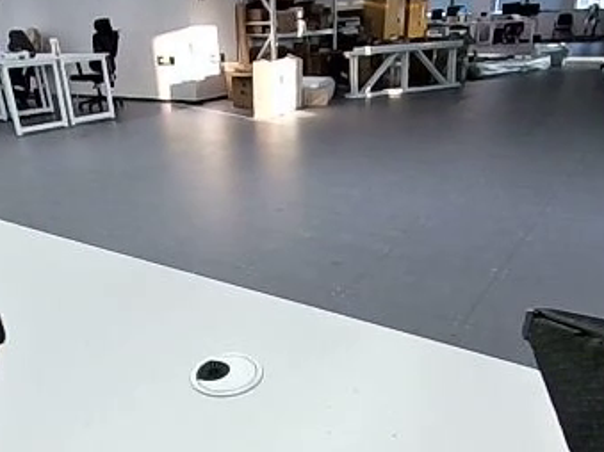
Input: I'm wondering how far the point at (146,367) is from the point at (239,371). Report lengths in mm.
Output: Approximately 79 mm.
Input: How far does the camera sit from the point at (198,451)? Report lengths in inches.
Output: About 13.4 in from the camera.
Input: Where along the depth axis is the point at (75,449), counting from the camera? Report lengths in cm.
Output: It's 34.2 cm away.
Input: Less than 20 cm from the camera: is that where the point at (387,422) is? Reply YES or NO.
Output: NO
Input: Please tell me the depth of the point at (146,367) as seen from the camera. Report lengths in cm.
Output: Its depth is about 43.1 cm.
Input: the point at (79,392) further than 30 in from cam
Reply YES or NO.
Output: NO
